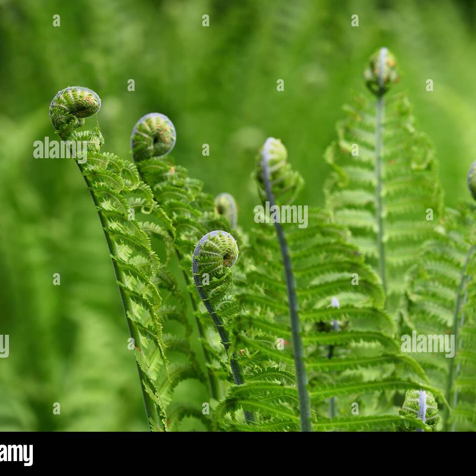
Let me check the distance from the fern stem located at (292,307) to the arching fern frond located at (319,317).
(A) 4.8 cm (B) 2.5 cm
(B)
